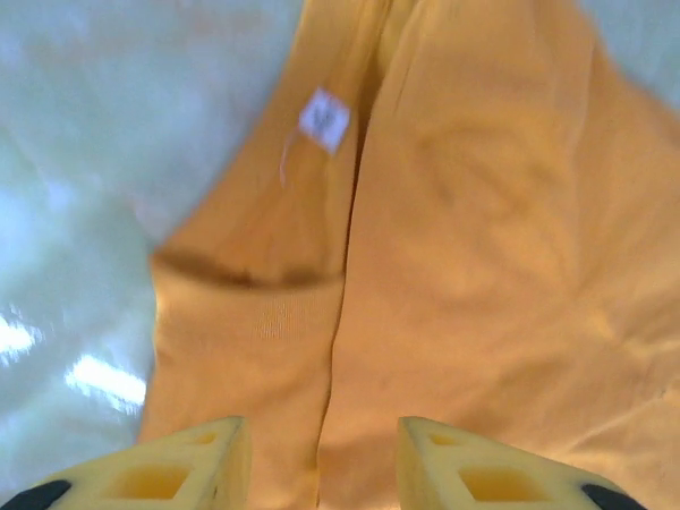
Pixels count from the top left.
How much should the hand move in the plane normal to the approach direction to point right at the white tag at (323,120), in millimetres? 1 millimetre left, then 41 millimetres up.
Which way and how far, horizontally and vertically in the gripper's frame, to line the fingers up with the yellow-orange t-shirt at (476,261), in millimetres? 68 millimetres right, then 20 millimetres down.
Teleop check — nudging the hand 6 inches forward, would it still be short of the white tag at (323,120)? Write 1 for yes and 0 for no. 0
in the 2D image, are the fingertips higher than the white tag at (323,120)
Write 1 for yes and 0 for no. 0.
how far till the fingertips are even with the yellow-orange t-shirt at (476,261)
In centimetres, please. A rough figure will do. Around 11 centimetres.
